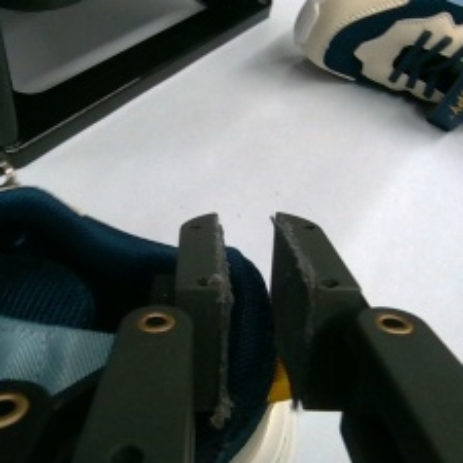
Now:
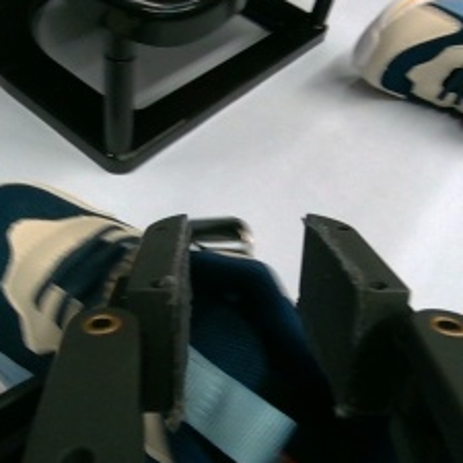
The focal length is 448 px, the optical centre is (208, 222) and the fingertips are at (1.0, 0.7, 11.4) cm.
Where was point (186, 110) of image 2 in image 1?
[95, 93]
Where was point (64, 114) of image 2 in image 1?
out of view
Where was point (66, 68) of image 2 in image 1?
out of view
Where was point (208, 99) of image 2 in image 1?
[122, 81]
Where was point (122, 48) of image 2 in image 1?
out of view
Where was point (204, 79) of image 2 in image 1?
[119, 58]
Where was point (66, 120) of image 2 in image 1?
out of view
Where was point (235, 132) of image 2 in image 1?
[155, 119]
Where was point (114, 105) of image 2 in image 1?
out of view
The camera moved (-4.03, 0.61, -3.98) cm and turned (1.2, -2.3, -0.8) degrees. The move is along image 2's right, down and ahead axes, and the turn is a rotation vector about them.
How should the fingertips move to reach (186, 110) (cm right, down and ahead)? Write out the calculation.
Same point in image 1: (95, 93)
Lens distortion: small
Corrected for the turn = (95, 93) rotated by (-1.2, 2.3, 0.8) degrees = (116, 103)
Parallax in x = 116 - 186 = -70 px
Pixels from centre = 116 - 208 = -92 px
Depth = (focal length · move right - pixels from centre · move ahead) / parallax = (448 · (-4.03) - (-92) · (-3.98)) / (-70) = (-1805.44 - 366.16) / (-70) = -2171.6 / (-70) = 31.0 cm
Right of the camera = (x - centre x) · depth / focal length = (186 - 208) · 31.0 / 448 = -1.5 cm
Down from the camera = (y - centre y) · depth / focal length = (110 - 222) · 31.0 / 448 = -7.8 cm
Offset = (right, down, depth) - fingertips = (-1.5, -7.8, 31.0) - (1.0, 0.7, 11.4) = (-2.5, -8.5, 19.6) cm
Would the fingertips close on that exact spot? no
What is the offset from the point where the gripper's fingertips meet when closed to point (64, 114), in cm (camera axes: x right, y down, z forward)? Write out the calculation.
Same point in image 1: out of view, so can't triangulate
Estimated depth ≈ 28.7 cm
Right of the camera = (x - centre x) · depth / focal length = (64 - 208) · 28.7 / 448 = -9.2 cm
Down from the camera = (y - centre y) · depth / focal length = (114 - 222) · 28.7 / 448 = -6.9 cm
Offset = (right, down, depth) - fingertips = (-9.2, -6.9, 28.7) - (1.0, 0.7, 11.4) = (-10.2, -7.6, 17.3) cm
Would the fingertips close on that exact spot? no
